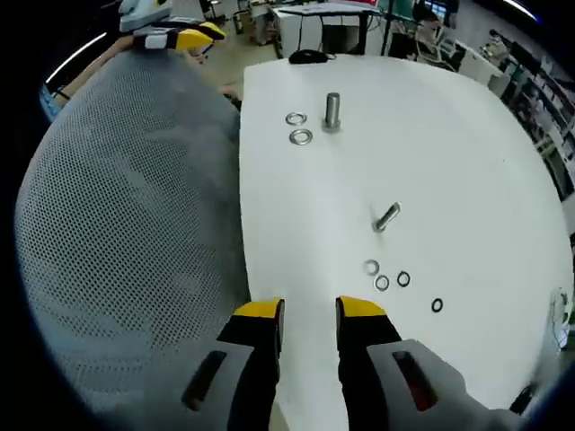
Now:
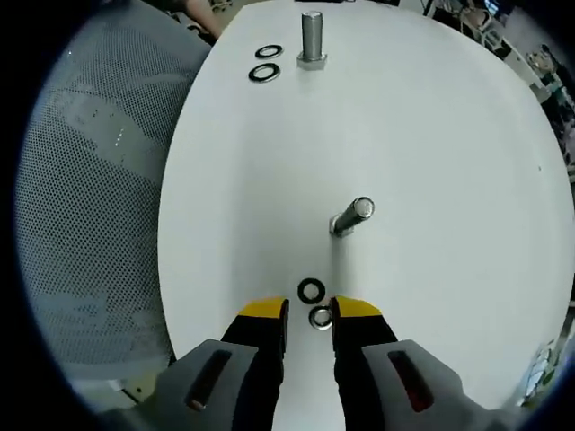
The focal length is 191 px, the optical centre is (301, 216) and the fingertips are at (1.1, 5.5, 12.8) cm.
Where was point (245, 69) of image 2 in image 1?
[284, 134]
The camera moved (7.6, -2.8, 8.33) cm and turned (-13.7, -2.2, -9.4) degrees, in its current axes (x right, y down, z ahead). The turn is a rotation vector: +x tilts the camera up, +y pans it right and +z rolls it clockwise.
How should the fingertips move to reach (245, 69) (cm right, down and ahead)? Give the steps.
Match in image 1: (284, 134)
Lens distortion: too large to triangulate
Estimated depth ≈ 17.0 cm
Right of the camera ≈ -6.7 cm
Down from the camera ≈ -17.5 cm
Offset = (right, down, depth) - fingertips = (-6.7, -17.5, 17.0) - (1.1, 5.5, 12.8) = (-7.8, -23.0, 4.2) cm
Between the fingers? no
